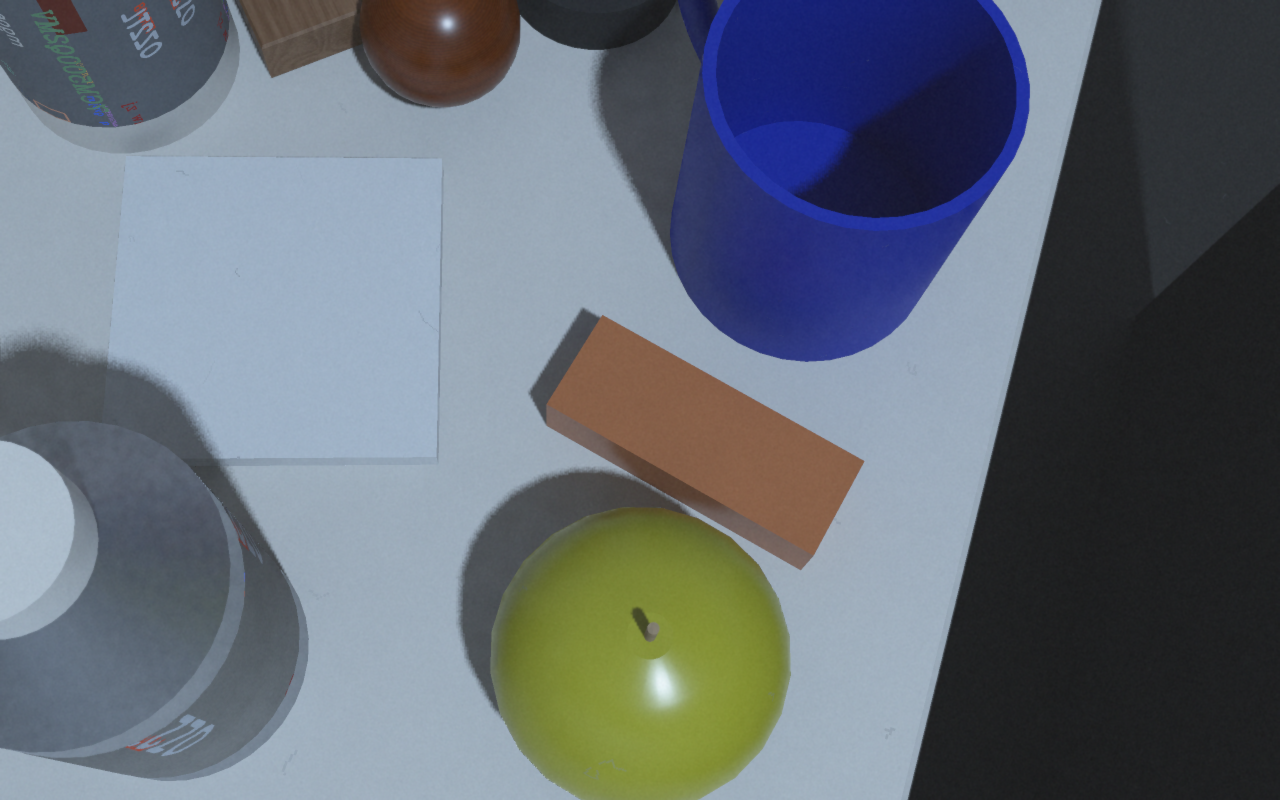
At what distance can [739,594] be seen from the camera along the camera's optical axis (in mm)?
315

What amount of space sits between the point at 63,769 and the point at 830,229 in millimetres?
221

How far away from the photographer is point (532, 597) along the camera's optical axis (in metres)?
0.316

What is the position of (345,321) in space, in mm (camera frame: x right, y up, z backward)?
(-77, 20, -380)

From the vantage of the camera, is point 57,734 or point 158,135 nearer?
point 57,734

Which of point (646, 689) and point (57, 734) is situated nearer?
point (57, 734)

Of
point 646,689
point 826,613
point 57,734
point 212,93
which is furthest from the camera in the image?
point 212,93

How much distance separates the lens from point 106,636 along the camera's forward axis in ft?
0.816

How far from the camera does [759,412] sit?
368 mm

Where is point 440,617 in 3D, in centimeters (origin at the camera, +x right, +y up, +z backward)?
(-5.0, -5.4, -36.6)

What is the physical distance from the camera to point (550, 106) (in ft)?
1.348

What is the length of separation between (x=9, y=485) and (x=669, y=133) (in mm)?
227

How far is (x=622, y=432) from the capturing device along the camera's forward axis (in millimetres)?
364

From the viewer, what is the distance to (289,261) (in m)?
0.384

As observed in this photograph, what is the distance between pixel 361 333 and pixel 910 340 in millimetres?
147

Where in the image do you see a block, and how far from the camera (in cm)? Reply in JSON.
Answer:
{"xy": [702, 442], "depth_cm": 36.4}

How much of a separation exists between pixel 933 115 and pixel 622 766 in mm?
183

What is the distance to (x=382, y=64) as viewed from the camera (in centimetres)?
38.2
